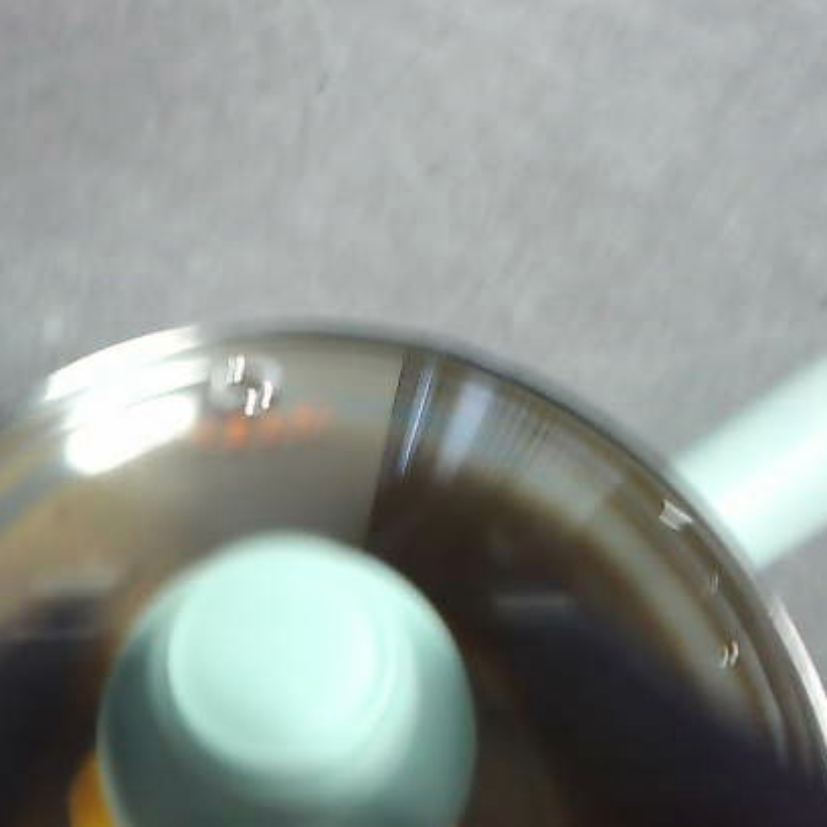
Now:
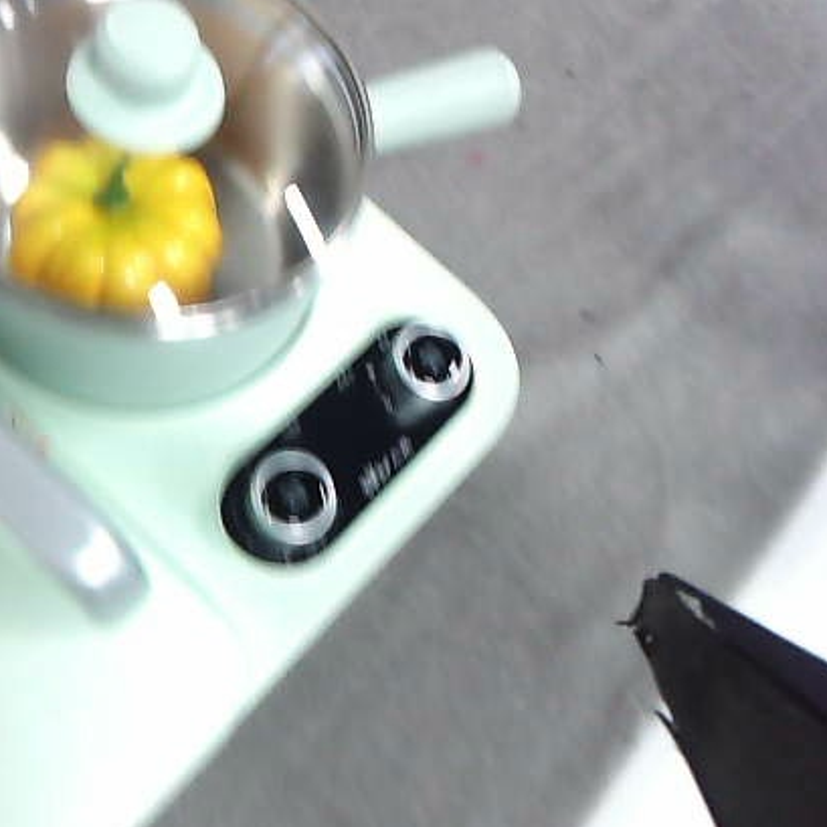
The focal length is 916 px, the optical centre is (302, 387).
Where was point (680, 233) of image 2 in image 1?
out of view
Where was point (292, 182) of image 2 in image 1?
hidden
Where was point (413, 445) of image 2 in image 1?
out of view
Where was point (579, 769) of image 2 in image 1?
out of view
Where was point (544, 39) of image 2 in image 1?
[768, 262]
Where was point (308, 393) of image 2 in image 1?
out of view
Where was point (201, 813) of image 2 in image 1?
out of view
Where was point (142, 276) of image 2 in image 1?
out of view
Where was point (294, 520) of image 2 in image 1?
out of view
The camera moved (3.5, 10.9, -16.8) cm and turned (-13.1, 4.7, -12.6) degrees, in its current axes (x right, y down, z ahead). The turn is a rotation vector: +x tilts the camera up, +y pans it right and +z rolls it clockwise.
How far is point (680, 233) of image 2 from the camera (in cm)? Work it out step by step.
In image 1: out of view, so can't triangulate
Depth ≈ 52.1 cm
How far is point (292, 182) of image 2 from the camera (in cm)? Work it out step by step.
In image 1: hidden, so can't triangulate
Depth ≈ 34.6 cm
